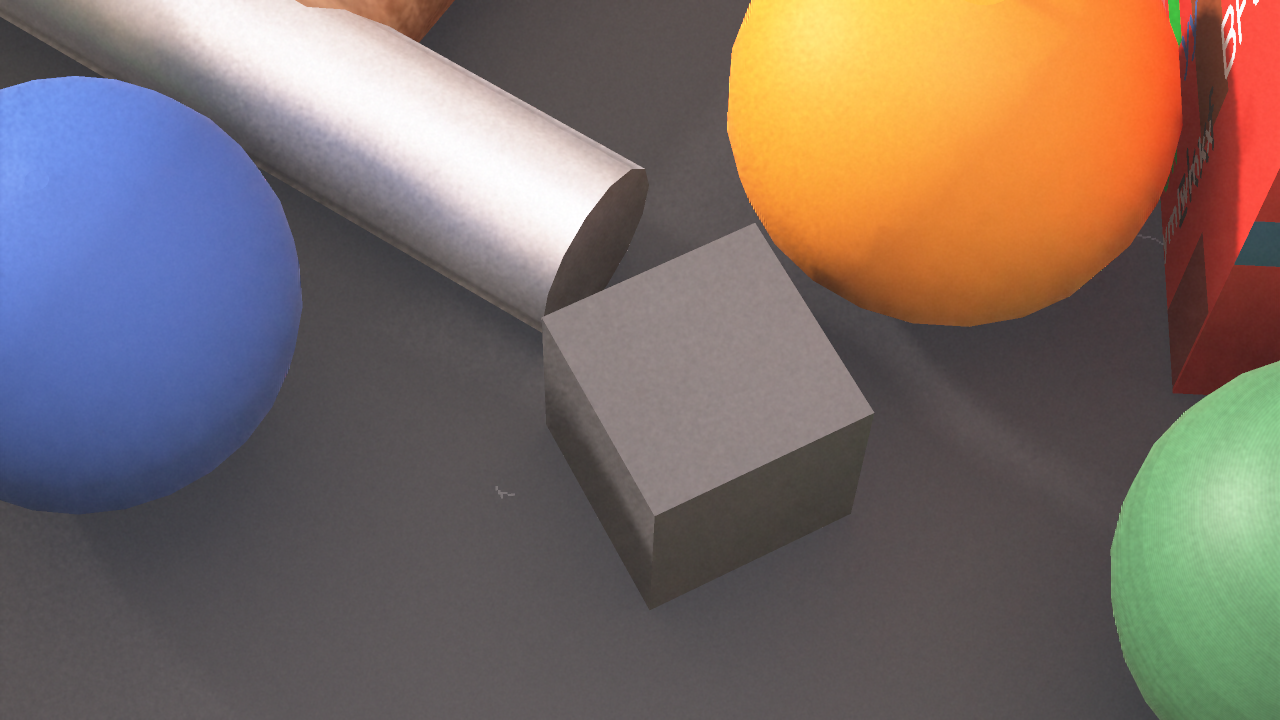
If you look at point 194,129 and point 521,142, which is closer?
point 194,129

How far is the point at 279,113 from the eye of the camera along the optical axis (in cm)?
33.2

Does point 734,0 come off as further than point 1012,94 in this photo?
Yes

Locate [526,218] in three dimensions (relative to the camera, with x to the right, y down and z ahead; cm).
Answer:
(-1.5, -1.9, 32.1)

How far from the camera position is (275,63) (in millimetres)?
332

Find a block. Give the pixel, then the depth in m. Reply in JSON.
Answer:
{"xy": [703, 414], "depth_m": 0.301}

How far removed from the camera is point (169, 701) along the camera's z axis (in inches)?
12.39

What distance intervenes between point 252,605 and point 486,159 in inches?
2.68

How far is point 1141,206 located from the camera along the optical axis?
0.31 metres

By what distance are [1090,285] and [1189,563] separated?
77mm

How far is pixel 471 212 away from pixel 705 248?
0.111 feet

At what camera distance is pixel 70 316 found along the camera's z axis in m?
0.28

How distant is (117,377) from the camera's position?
286mm

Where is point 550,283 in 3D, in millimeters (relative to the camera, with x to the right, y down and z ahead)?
(-12, -10, 321)

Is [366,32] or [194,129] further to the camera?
[366,32]

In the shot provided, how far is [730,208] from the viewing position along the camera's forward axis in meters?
0.35

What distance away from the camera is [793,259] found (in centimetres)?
32.6
